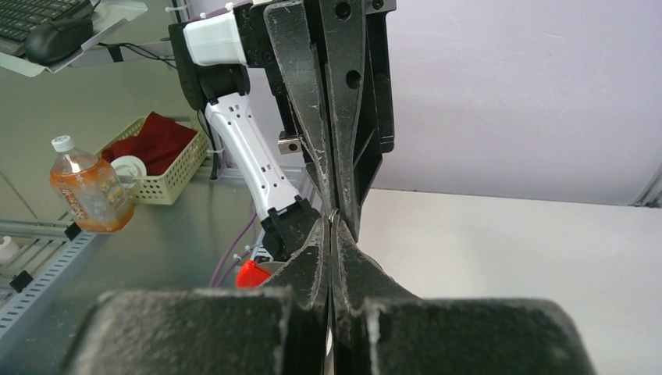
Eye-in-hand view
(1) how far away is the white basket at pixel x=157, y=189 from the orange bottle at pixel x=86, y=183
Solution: That's roughly 5in.
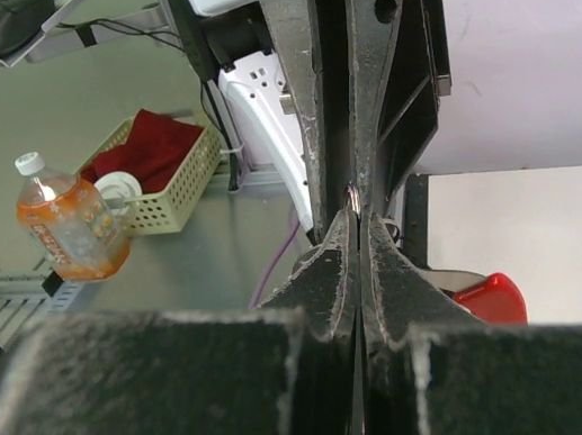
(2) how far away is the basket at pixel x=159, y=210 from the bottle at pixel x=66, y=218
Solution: That's roughly 5in.
